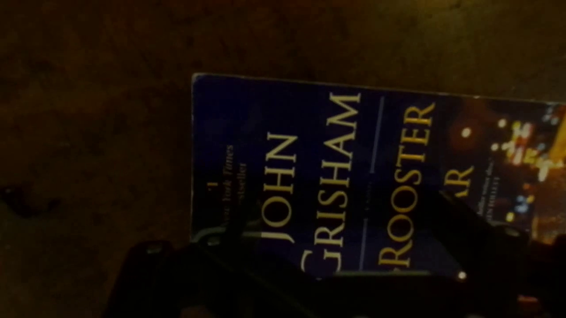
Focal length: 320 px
How far is the book located at <283, 110> from where the picture was taken, in inches? Use a full sentence.

The book located at <283, 110> is at a depth of 6.0 inches.

What's the distance to point <170, 224> from the camera position, in inches? Use a full sentence.

The z-distance from the camera to point <170, 224> is 7.1 inches.

Point <88, 36> is how far from the camera, in inches? Use a full sentence.

The distance between the lens and point <88, 36> is 6.2 inches.

depth of point <532, 184>
Use inches. Use a full sentence.

Point <532, 184> is at a depth of 6.8 inches.

Point <170, 224> from point <483, 141>, distance, in inches? Use a full sentence.

The vector from point <170, 224> to point <483, 141> has a length of 6.7 inches.

What depth would a depth sensor at the camera report for point <497, 111>, in inches? Use a full sentence.

From the lens, point <497, 111> is about 6.4 inches away.

how far away is point <483, 141> from the camera in this shot
Use inches. Use a full sentence.

Point <483, 141> appears at a camera distance of 6.4 inches.

Give me the depth of point <319, 96>. Use inches. Use a full sentence.

Measured from the camera, point <319, 96> is 6.0 inches away.

